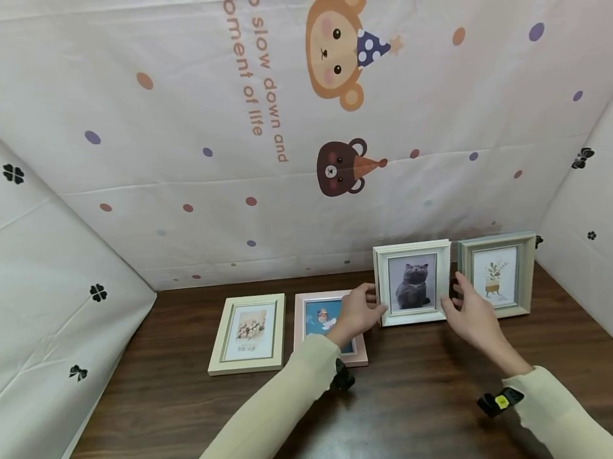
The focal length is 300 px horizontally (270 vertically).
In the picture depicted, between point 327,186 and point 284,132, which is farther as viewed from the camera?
point 327,186

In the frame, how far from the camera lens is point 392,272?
59.5 centimetres

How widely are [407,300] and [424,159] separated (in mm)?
323

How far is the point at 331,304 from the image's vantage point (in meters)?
0.691

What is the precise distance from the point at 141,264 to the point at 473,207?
0.755 m

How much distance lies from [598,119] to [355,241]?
514mm

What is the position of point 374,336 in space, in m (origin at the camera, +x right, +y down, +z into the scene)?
(0.141, 0.248, 0.612)

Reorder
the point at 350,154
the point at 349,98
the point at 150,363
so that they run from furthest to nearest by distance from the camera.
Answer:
1. the point at 150,363
2. the point at 350,154
3. the point at 349,98

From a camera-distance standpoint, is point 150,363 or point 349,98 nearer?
point 349,98

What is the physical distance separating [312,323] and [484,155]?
0.509 m

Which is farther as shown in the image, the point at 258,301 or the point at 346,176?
the point at 258,301

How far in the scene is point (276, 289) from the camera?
74.8 centimetres

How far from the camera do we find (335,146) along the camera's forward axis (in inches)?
18.83

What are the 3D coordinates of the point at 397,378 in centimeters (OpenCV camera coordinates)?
(16.9, 30.7, 54.5)

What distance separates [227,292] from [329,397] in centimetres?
36.8

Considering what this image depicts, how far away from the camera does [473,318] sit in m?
0.454

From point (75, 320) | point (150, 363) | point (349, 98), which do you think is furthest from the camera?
point (150, 363)

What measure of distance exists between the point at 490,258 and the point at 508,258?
0.122 feet

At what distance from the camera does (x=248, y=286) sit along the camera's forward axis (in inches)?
30.70

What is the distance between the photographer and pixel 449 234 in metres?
0.677

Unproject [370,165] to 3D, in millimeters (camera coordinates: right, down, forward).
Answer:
(113, -125, 514)

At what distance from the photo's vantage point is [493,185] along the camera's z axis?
58.1cm

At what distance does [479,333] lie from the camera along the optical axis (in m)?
0.436
